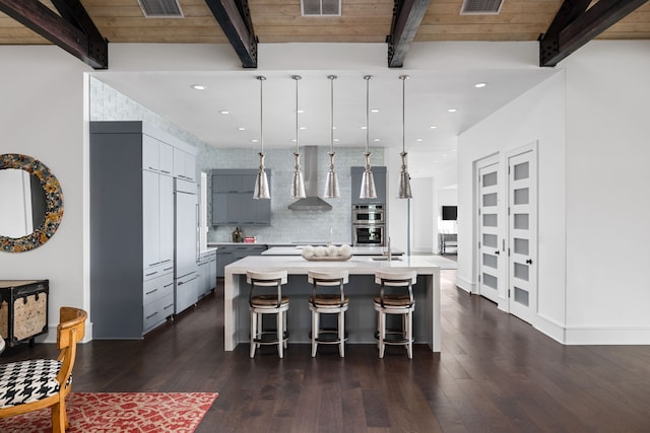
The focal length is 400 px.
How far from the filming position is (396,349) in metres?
4.43

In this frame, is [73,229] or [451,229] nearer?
[73,229]

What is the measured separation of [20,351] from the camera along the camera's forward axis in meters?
4.41

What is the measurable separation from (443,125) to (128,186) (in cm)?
533

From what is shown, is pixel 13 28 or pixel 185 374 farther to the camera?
pixel 13 28

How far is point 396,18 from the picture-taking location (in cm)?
424

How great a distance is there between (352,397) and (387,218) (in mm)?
6295

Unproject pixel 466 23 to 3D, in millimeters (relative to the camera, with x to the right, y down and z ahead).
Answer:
(1547, -2107, 4398)

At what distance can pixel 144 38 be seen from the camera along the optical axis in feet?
15.2

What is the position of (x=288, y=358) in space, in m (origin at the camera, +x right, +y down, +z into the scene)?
(-0.37, 1.47, 4.16)

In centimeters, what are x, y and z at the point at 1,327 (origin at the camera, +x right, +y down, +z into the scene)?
(-328, 112, 408)

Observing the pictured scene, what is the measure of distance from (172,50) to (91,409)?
375 centimetres

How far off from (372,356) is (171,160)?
3.80 metres

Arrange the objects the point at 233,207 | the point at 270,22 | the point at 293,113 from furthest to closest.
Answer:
the point at 233,207 > the point at 293,113 > the point at 270,22

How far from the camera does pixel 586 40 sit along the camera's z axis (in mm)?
3969

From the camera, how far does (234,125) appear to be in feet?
23.9

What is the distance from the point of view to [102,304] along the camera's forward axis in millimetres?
4859

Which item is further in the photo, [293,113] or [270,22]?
[293,113]

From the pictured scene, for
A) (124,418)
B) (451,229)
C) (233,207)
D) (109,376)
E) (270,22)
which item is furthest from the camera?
(451,229)

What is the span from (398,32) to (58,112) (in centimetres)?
399

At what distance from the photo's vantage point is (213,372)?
3773 millimetres

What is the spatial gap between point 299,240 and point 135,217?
4998mm

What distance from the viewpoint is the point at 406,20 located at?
12.1 feet
